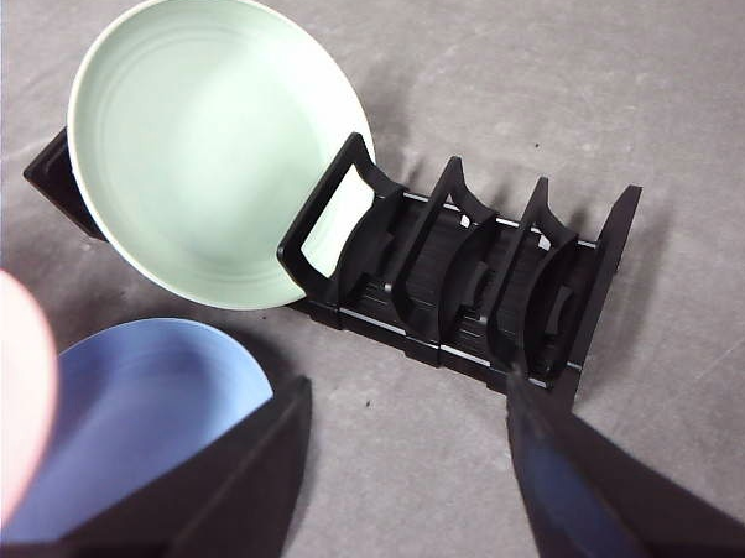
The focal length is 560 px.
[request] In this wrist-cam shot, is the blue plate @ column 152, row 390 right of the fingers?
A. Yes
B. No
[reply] B.
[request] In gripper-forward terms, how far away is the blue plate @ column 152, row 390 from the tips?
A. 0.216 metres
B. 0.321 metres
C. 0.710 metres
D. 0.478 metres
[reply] A.
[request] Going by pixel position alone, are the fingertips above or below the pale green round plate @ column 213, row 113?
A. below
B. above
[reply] A.
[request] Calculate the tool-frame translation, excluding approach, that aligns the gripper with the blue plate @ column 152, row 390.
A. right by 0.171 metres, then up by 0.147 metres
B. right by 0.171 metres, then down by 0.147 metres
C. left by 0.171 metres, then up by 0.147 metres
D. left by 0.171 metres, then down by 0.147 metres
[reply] D.
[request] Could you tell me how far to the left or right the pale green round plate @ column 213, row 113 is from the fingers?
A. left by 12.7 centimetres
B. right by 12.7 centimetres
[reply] A.
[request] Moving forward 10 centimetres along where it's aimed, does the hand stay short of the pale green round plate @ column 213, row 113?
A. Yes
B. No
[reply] A.
